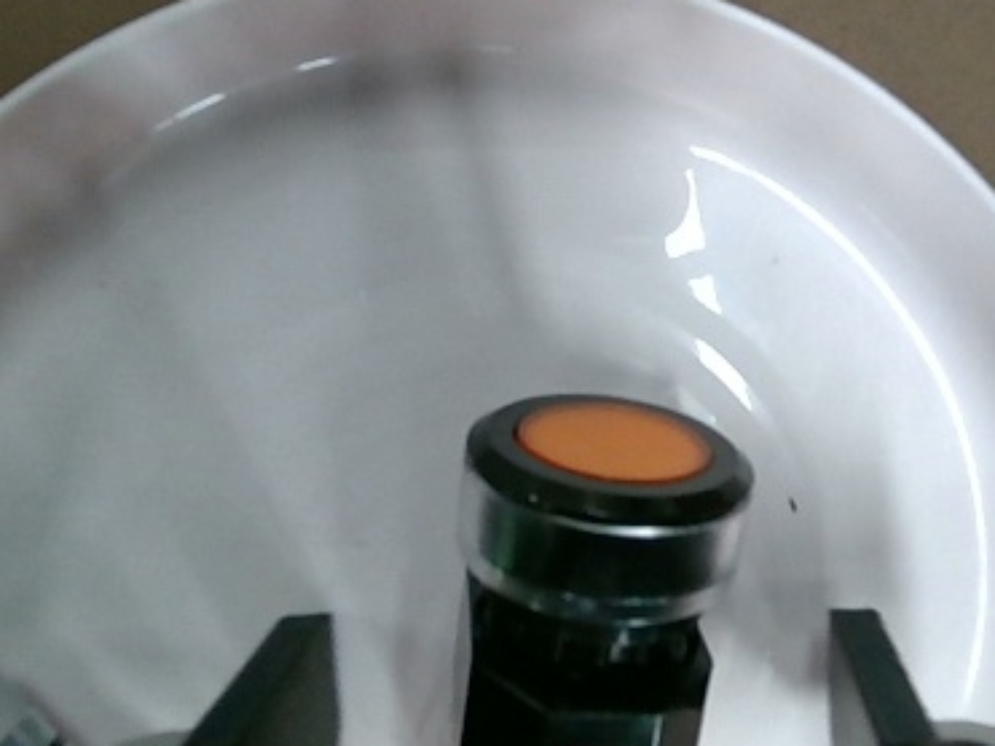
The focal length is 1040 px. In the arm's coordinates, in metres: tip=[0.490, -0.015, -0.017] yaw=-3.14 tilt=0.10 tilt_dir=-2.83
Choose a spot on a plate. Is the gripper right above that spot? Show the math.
Plate: at (138, 385)
Where the gripper would land: (578, 648)
Offset right in the picture ≈ -0.058 m
Offset up in the picture ≈ 0.048 m
Picture right, in the arm's axes = (cos(yaw), sin(yaw)) = (cos(-3.14), sin(-3.14)) = (-1.000, -0.002)
Picture up, in the arm's axes = (-sin(yaw), cos(yaw)) = (0.002, -1.000)
Move = offset right × picture right + offset up × picture up = -0.058 × (-1.000, -0.002) + 0.048 × (0.002, -1.000) = (0.058, -0.048) m
Target = tip + move = (0.490, -0.015) + (0.058, -0.048) = (0.548, -0.063) m
Distance to move = √(0.058² + (-0.048)²) = 0.075 m
Lined up (within 0.02 m)? 0.075 ≥ 0.02, so no
